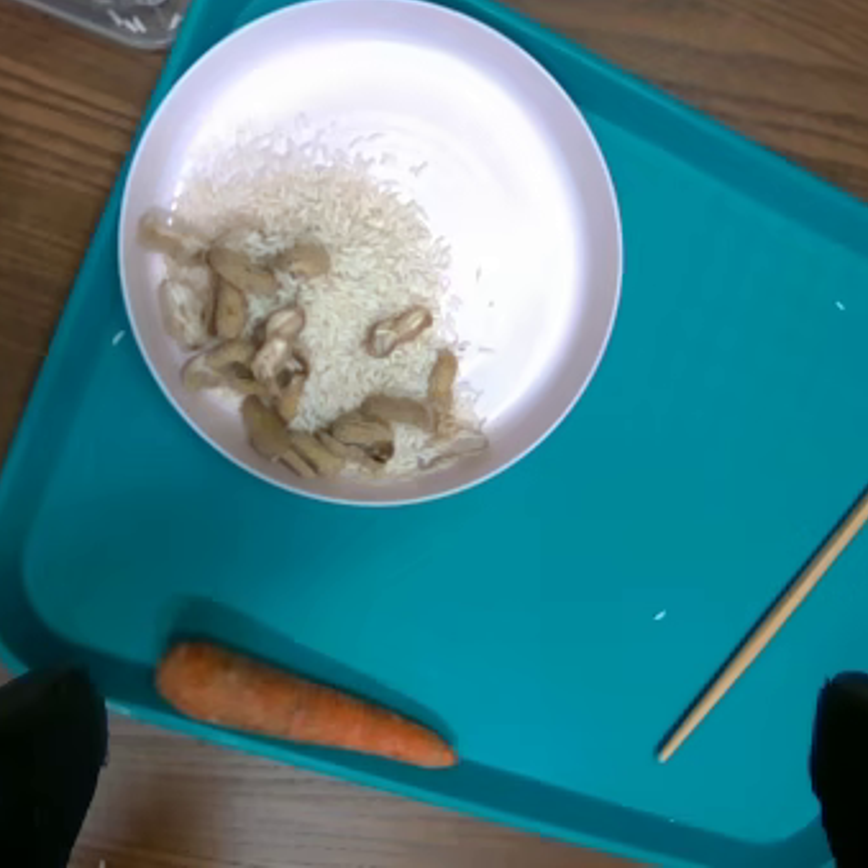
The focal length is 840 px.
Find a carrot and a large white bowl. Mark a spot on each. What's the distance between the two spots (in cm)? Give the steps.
Carrot: at (221, 687), depth ≈ 30.9 cm
Large white bowl: at (382, 62), depth ≈ 30.9 cm
Difference across the image ≈ 24.0 cm
Depth difference = 30.9 − 30.9 = 0.0 cm
Total distance = √(difference across the image² + depth difference²) = √(24.0² + 0.0²) = 24.0 cm
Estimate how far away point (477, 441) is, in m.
0.332
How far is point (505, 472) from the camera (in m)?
0.348
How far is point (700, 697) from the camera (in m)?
0.382
